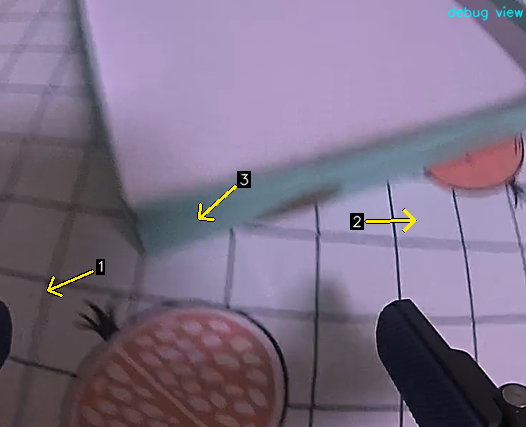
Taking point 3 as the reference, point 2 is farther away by 2.9 cm.
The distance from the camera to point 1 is 13.3 cm.
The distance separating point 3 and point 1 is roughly 5.7 cm.
